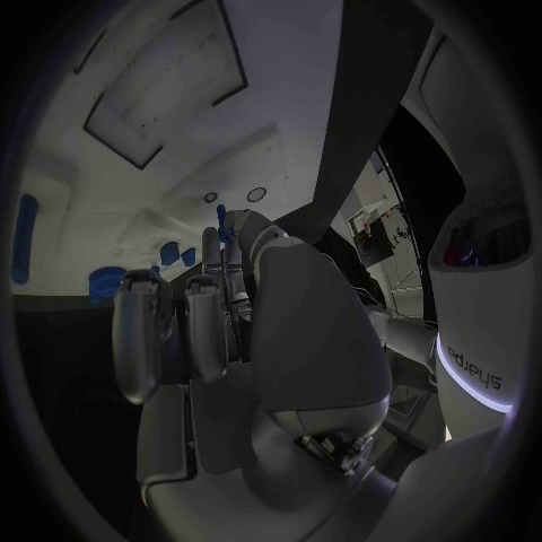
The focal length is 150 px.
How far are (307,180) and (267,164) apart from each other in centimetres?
8.2

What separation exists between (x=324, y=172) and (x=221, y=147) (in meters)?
0.15

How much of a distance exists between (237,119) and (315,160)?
10.8cm

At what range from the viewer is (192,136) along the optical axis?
0.244 feet

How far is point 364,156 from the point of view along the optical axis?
0.17 meters

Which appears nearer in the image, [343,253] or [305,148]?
[305,148]

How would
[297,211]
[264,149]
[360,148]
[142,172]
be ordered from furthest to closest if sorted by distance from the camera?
[297,211]
[360,148]
[264,149]
[142,172]

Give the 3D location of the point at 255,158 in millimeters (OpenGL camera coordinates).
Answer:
(-10, 74, -112)

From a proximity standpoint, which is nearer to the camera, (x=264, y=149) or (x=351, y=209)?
(x=264, y=149)

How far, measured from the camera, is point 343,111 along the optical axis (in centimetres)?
9.7

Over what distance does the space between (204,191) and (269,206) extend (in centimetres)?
9.7

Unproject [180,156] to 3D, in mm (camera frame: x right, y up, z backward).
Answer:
(-60, 63, -83)

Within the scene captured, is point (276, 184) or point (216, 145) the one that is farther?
point (276, 184)

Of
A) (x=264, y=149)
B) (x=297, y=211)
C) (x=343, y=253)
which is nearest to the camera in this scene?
(x=264, y=149)

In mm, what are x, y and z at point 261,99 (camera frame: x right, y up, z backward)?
(-4, 82, -69)

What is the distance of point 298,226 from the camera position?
354mm

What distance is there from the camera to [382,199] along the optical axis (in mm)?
1293

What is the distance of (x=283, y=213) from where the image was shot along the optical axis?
249mm

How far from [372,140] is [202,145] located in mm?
201

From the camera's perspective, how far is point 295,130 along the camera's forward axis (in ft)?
0.34

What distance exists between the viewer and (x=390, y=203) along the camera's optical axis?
5.869 feet

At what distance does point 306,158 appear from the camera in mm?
142

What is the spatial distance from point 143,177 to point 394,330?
24.03 inches
